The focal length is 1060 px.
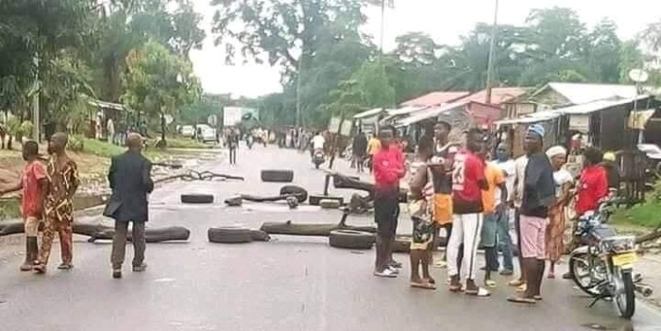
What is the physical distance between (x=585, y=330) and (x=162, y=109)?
53631 mm

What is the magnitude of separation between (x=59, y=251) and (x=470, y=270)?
595 cm

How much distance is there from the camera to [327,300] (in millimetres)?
10539

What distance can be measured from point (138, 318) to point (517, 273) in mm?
5374

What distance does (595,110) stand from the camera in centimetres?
3031

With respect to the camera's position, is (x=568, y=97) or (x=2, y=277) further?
(x=568, y=97)

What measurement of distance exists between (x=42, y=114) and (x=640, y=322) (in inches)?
1007

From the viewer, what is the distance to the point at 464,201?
11031 mm

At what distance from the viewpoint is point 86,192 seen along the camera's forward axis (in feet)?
87.5

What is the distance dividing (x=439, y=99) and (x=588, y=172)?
57098 millimetres

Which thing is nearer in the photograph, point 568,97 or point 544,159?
point 544,159

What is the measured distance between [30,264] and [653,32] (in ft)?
108

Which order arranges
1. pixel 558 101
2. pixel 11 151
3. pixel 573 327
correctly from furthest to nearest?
pixel 558 101 → pixel 11 151 → pixel 573 327

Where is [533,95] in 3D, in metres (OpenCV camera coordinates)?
(9.04, -3.08, 47.06)

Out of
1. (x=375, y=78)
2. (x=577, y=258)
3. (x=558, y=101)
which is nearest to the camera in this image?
(x=577, y=258)

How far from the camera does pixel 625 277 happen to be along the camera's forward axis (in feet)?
32.3

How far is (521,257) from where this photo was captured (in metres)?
10.8

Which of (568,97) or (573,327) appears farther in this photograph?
(568,97)

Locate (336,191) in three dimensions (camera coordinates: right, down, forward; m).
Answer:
(0.17, 0.72, 29.50)

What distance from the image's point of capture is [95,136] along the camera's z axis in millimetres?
57781

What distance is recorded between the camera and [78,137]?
43281 millimetres

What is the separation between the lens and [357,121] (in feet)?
208

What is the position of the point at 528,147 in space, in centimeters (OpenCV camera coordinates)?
(200, -19, 1073)
